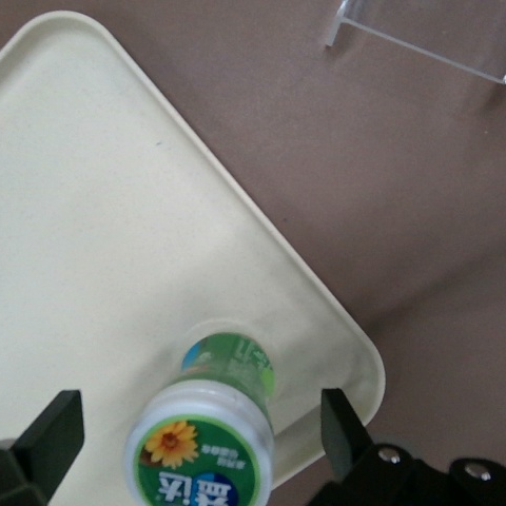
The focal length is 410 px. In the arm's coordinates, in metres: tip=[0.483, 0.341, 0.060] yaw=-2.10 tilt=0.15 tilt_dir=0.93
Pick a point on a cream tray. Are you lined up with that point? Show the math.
Cream tray: pixel (79, 232)
Where the gripper would land: (205, 393)
Error right in the image ≈ -0.084 m
Error up in the image ≈ 0.059 m
Image right, in the arm's axes = (cos(yaw), sin(yaw)) = (cos(-2.10), sin(-2.10)) = (-0.505, -0.863)
Image up, in the arm's axes = (-sin(yaw), cos(yaw)) = (0.863, -0.505)
Move = error right * image right + error up * image up = -0.084 * (-0.505, -0.863) + 0.059 * (0.863, -0.505) = (0.093, 0.043) m
Goal = tip + move = (0.483, 0.341) + (0.093, 0.043) = (0.576, 0.384) m
Length of the move = sqrt(0.093^2 + 0.043^2) = 0.102 m
Lined up (within 0.02 m)? 0.102 >= 0.02, so no
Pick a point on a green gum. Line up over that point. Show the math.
Green gum: pixel (202, 453)
Where the gripper would land: (205, 393)
Error right in the image ≈ 0.002 m
Error up in the image ≈ -0.015 m
Image right, in the arm's axes = (cos(yaw), sin(yaw)) = (cos(-2.10), sin(-2.10)) = (-0.505, -0.863)
Image up, in the arm's axes = (-sin(yaw), cos(yaw)) = (0.863, -0.505)
Move = error right * image right + error up * image up = 0.002 * (-0.505, -0.863) + (-0.015) * (0.863, -0.505) = (-0.014, 0.006) m
Goal = tip + move = (0.483, 0.341) + (-0.014, 0.006) = (0.469, 0.347) m
Length of the move = sqrt((-0.014)^2 + 0.006^2) = 0.015 m
Already lined up (within 0.02 m)? 0.015 < 0.02, so yes
